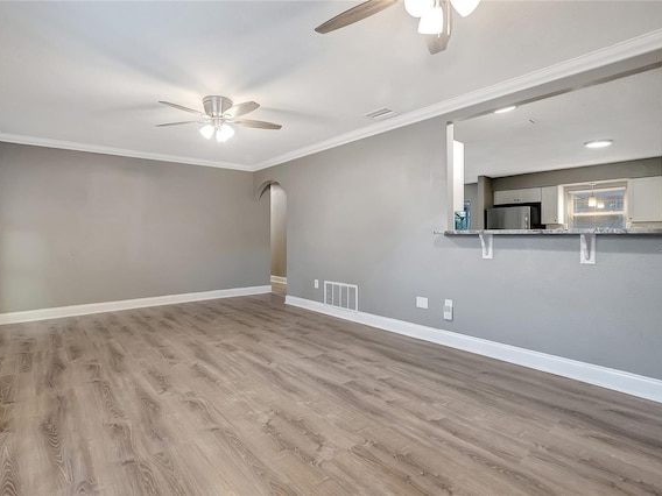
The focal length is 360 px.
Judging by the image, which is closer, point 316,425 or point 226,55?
point 316,425

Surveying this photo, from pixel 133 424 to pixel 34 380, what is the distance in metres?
1.32

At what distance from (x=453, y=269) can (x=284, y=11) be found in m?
2.73

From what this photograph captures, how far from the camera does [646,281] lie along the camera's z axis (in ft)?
8.47

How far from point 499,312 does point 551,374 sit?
2.09 feet

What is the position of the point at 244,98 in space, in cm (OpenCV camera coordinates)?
(-83, -144, 348)

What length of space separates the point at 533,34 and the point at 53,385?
4240mm

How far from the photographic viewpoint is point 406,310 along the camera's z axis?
4200 millimetres

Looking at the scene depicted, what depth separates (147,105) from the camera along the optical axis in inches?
143

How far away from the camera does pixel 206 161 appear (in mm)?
6354

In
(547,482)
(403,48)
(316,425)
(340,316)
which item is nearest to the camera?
(547,482)

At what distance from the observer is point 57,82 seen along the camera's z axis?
307 cm

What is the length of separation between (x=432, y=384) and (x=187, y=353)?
229 centimetres

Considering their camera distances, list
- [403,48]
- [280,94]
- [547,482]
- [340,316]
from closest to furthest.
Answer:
[547,482], [403,48], [280,94], [340,316]

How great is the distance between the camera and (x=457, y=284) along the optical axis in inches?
146

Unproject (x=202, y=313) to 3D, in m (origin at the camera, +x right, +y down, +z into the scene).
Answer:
(-1.88, 0.96, 5.28)

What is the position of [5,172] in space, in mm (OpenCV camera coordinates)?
(-4286, -990, 4745)

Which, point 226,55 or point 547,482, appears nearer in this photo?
point 547,482

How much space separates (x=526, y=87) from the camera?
3114mm

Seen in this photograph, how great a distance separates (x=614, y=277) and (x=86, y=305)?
628 cm

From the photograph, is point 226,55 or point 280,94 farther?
point 280,94

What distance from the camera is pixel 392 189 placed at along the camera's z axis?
431cm

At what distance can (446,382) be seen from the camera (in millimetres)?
2825
